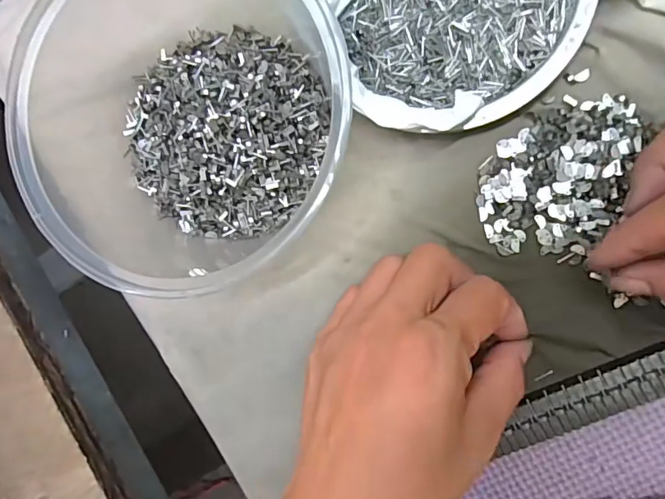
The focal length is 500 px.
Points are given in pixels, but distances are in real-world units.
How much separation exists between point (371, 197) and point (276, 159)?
0.050 metres

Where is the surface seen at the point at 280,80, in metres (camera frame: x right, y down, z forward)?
(-0.025, -0.080, 0.232)

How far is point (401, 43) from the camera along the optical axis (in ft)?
0.756

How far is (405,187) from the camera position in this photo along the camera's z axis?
0.776 ft

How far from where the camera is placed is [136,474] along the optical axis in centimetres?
29.4

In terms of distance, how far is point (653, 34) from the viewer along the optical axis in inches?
7.87

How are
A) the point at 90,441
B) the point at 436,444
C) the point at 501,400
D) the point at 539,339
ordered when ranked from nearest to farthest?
the point at 436,444 → the point at 501,400 → the point at 539,339 → the point at 90,441

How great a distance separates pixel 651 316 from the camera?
0.216m

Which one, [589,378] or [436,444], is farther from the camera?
[589,378]

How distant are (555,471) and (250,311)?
161mm

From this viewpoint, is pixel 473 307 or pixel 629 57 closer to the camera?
pixel 473 307

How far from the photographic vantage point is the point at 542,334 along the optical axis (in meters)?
0.227

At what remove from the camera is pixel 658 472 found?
22.4 centimetres

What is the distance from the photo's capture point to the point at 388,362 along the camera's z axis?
0.175 meters

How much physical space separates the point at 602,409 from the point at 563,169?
104mm

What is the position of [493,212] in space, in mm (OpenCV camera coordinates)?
(74, -17, 228)

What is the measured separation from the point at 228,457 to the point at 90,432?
73 millimetres

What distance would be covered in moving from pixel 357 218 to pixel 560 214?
0.090m

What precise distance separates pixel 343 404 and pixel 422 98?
0.461 ft

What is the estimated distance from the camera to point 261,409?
26.1cm

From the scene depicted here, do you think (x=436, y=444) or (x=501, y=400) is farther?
(x=501, y=400)

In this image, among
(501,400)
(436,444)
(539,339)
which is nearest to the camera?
(436,444)

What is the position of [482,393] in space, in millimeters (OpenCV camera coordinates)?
(58, 56, 196)
